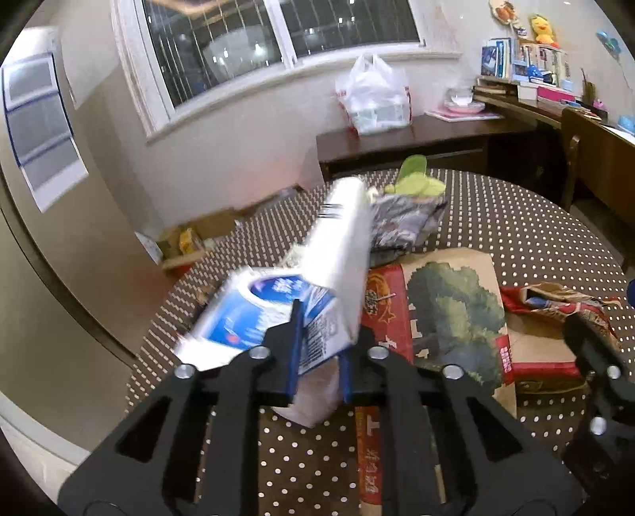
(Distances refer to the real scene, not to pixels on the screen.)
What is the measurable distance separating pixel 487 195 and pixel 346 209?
0.27 m

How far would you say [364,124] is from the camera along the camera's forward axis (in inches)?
31.51

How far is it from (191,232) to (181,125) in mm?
563

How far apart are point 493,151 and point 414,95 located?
467mm

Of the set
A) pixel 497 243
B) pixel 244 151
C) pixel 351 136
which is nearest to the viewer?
pixel 497 243

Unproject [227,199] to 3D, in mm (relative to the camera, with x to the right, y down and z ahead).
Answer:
(-474, -242, 1188)

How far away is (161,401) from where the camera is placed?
0.161ft

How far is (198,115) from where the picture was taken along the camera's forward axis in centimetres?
91.4

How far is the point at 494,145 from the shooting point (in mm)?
639

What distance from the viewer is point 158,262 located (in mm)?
1114

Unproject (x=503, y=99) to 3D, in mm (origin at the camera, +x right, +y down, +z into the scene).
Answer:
(744, -590, 642)

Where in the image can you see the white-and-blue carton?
[286,310]

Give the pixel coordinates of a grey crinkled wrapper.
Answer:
(405, 222)

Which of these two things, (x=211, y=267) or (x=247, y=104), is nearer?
(x=211, y=267)

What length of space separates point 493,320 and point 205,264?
0.33 meters

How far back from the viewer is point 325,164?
69.4 cm

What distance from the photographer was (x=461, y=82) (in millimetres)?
834

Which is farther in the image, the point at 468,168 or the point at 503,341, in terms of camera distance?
the point at 468,168

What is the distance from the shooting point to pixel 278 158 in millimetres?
1077
